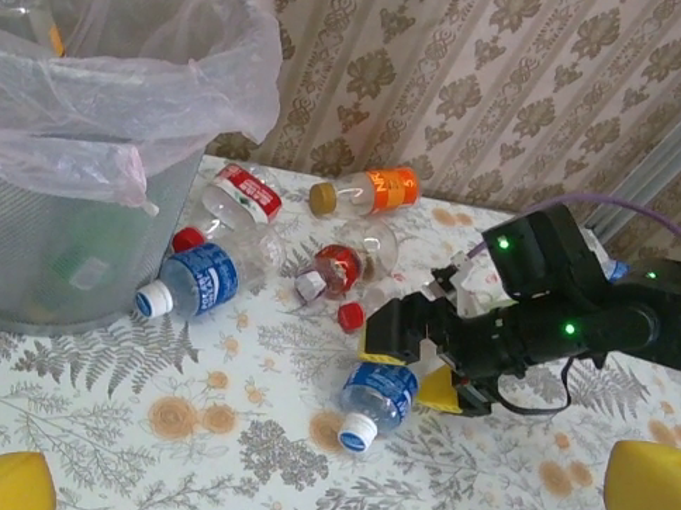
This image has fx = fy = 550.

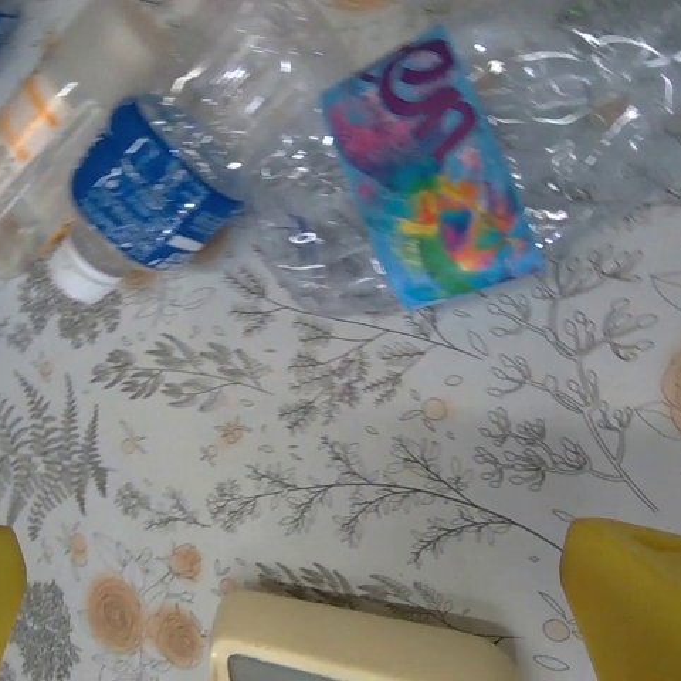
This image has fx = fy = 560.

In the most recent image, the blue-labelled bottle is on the left.
